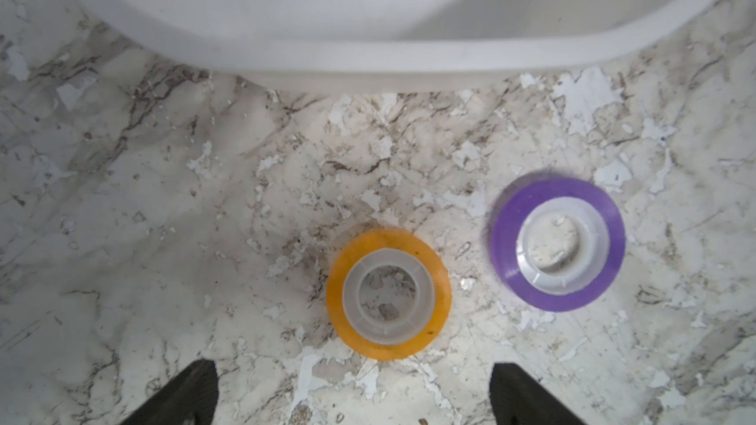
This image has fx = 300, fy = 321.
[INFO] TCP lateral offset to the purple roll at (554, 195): 8.4 cm right
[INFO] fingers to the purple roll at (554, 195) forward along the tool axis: 5.0 cm
